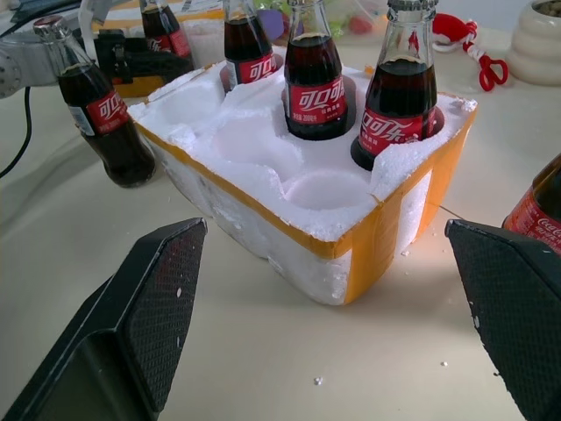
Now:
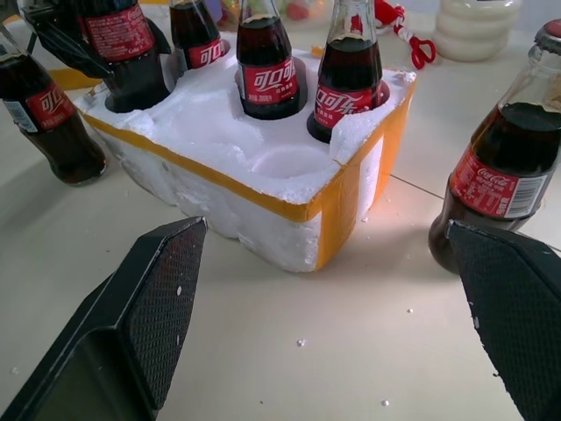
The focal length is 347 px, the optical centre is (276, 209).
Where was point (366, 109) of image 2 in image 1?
[415, 138]
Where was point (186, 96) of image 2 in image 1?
[231, 112]
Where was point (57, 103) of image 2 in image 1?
[114, 109]
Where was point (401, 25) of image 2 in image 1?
[471, 43]
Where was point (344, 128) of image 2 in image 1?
[387, 159]
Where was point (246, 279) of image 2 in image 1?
[272, 303]
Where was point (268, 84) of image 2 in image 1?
[314, 104]
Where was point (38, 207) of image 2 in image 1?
[89, 205]
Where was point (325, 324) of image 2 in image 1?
[347, 364]
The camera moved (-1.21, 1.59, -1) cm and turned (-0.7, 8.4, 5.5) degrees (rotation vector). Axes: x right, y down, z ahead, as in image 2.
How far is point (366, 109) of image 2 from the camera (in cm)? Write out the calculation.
Same point in image 1: (415, 138)
Lens distortion: small
With the camera's turn undone = (415, 138) rotated by (0.7, -8.4, -5.5) degrees = (352, 127)
Parallax in y = 127 - 109 = 18 px
Pixels from centre = 127 - 209 = -82 px
Depth = (focal length * move down - pixels from centre * move ahead) / parallax = (347 * 1.59 - (-82) * (-1)) / 18 = (551.73 - 82) / 18 = 469.73 / 18 = 26.1 cm
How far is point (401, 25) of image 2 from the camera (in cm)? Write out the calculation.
Same point in image 1: (471, 43)
Lens distortion: small
With the camera's turn undone = (471, 43) rotated by (0.7, -8.4, -5.5) degrees = (394, 34)
Parallax in y = 34 - 25 = 9 px, too small to triangulate
Estimated depth: about 52.7 cm
